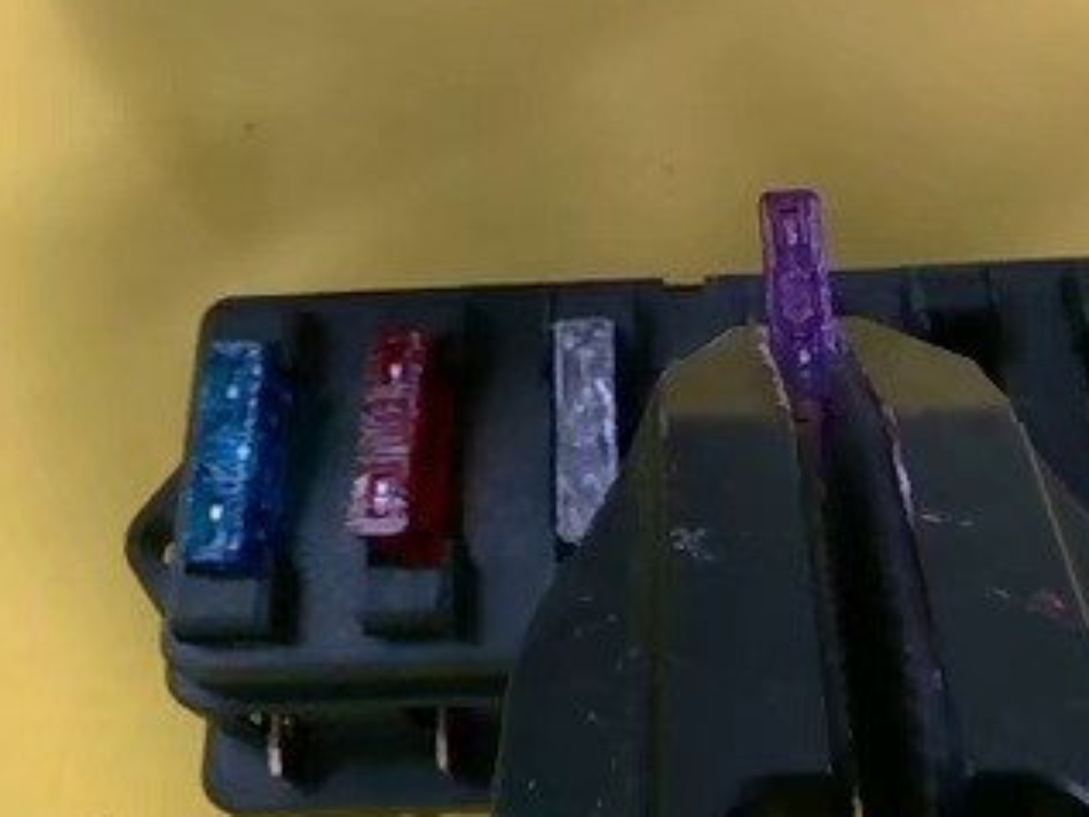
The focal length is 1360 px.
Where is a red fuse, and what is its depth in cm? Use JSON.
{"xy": [400, 465], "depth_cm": 11.4}
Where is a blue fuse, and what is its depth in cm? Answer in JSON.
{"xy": [235, 496], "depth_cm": 11.4}
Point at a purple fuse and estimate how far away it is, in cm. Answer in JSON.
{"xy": [798, 283], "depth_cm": 10.5}
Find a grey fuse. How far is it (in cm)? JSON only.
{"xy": [585, 344], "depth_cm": 11.9}
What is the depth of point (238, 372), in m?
0.120
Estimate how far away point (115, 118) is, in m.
0.168
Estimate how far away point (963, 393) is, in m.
0.081
